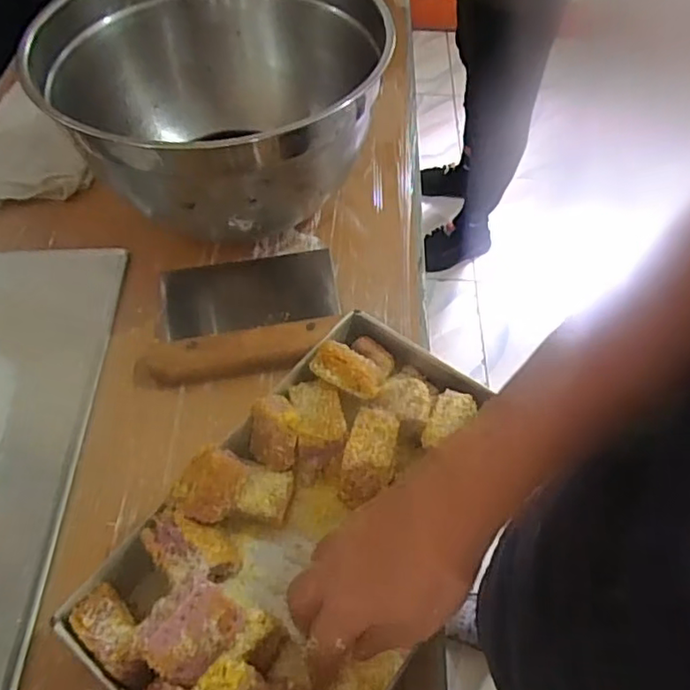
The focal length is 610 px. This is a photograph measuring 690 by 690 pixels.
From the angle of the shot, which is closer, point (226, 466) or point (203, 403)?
point (226, 466)

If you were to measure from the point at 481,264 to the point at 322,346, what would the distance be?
1.337m

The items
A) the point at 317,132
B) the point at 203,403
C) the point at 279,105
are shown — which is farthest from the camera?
the point at 279,105

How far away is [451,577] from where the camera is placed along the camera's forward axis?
0.277 m

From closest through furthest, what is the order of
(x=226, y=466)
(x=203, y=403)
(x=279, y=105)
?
(x=226, y=466), (x=203, y=403), (x=279, y=105)

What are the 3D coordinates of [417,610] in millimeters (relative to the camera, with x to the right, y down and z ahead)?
(33, 120, 279)

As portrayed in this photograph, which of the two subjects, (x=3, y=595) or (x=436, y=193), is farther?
(x=436, y=193)

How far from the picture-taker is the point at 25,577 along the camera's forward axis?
386 mm

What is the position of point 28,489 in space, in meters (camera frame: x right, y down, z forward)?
(-0.212, 0.097, 0.421)

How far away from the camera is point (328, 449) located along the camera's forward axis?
0.389m

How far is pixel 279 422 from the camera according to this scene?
375 mm

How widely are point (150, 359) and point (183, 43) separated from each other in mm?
309

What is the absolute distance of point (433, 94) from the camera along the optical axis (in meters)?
2.160

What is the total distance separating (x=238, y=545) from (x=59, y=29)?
41.0cm

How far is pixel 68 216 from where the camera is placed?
56.4 centimetres

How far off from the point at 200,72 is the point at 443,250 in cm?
115.2

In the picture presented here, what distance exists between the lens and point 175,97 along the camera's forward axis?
560 millimetres

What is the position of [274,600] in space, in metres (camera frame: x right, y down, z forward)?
(-0.042, 0.153, 0.373)

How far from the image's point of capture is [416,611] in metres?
0.279

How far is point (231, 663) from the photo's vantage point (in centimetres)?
30.5

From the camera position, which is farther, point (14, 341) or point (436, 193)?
point (436, 193)

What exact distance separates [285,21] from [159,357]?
34.7 cm

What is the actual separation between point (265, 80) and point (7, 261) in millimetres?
294
